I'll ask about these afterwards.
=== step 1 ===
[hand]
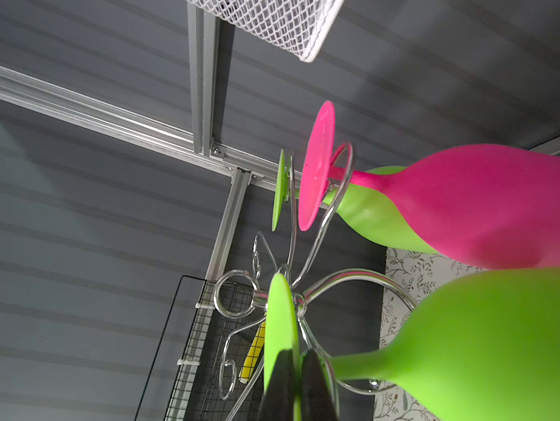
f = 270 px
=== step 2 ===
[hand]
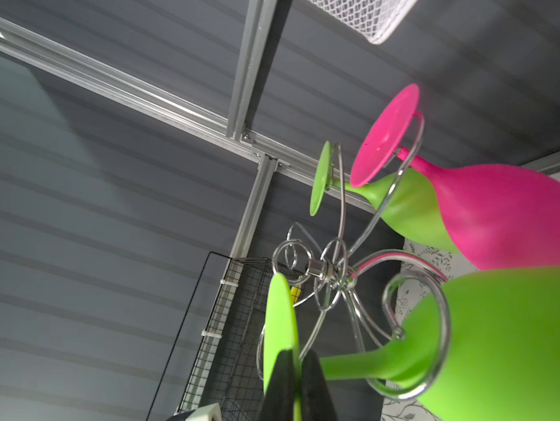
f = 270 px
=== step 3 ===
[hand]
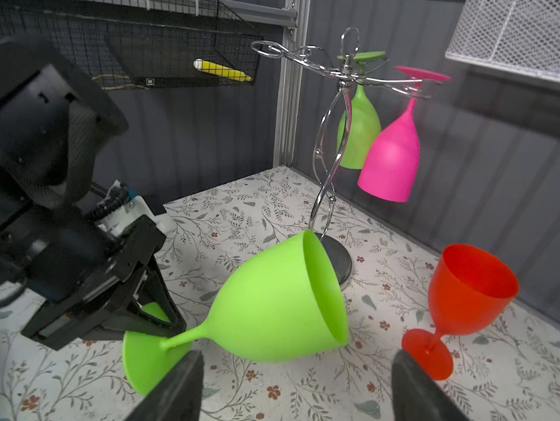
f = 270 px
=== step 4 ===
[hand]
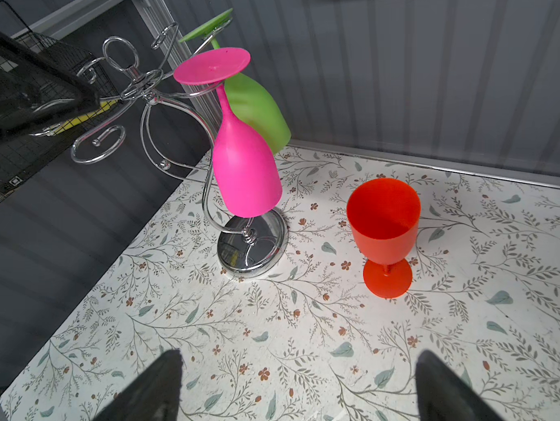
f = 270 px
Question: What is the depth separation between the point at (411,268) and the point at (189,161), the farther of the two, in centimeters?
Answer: 39.8 centimeters

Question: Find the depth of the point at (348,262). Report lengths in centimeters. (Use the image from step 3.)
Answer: 51.5 centimeters

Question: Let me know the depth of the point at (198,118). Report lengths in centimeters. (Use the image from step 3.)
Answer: 66.6 centimeters

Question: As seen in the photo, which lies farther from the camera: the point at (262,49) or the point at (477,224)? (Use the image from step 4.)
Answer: The point at (262,49)

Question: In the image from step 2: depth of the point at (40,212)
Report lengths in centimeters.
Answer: 51.6 centimeters

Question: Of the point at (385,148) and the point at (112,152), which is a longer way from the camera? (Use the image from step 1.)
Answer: The point at (112,152)

